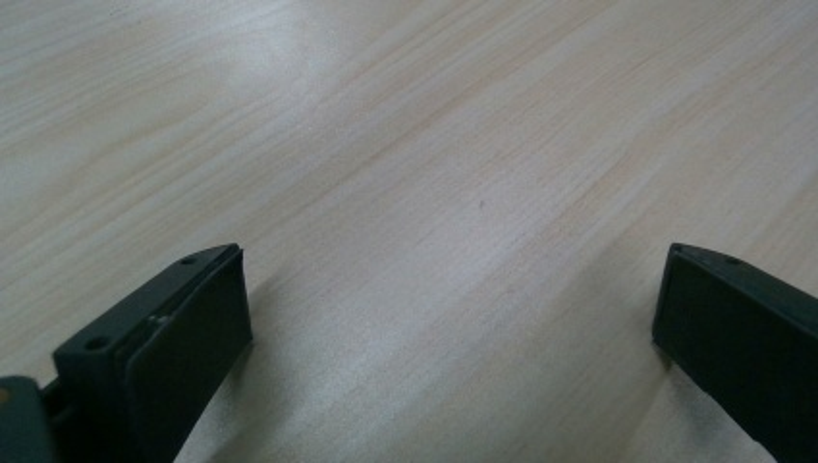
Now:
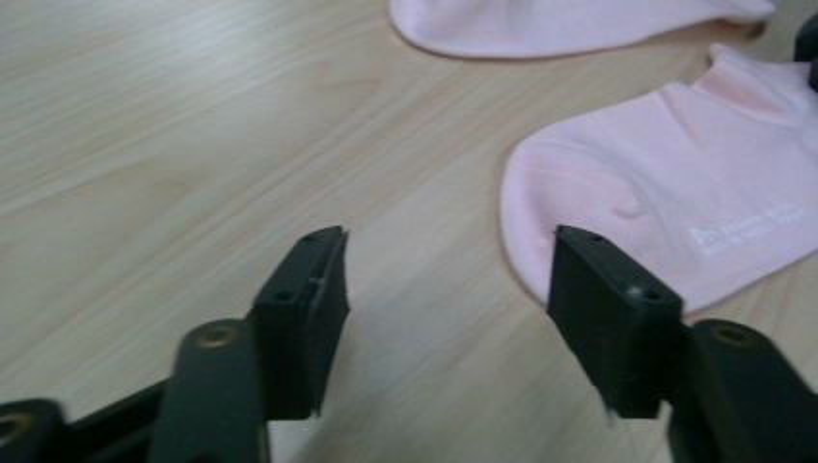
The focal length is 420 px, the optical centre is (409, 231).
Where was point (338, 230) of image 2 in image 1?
on the gripper
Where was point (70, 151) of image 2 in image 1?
out of view
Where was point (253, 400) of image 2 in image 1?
on the gripper
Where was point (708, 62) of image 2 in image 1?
out of view
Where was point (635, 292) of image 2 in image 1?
on the gripper
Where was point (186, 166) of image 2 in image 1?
out of view
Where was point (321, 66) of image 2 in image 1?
out of view
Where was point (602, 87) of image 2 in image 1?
out of view
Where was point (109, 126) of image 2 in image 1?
out of view
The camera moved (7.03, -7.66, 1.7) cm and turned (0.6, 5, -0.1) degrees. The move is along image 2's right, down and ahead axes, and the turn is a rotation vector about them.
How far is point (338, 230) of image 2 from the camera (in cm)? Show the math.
In image 1: it moves with the camera, so can't triangulate
Estimated depth: about 9.7 cm
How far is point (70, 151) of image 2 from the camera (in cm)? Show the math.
In image 1: out of view, so can't triangulate
Estimated depth: about 14.1 cm
